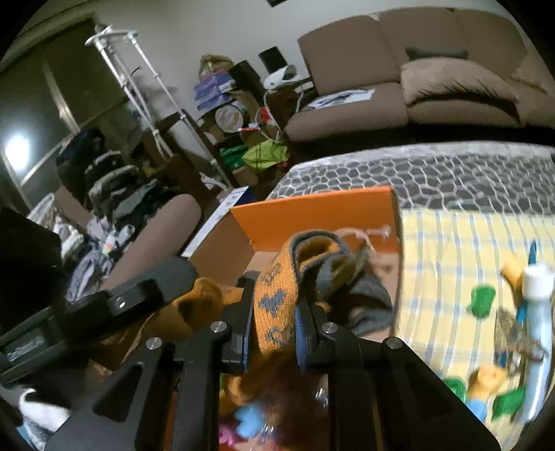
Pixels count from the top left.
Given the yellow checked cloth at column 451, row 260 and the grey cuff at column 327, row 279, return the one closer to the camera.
The grey cuff.
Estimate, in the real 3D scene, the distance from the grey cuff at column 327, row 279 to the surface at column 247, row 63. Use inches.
About 69.5 inches.
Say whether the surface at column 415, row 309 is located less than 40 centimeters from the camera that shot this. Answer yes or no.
Yes.
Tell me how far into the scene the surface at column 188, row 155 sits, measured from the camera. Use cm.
About 145.3 centimeters.
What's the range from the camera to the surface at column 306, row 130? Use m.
About 0.911 meters.
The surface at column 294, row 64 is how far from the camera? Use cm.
About 124.7 centimeters.
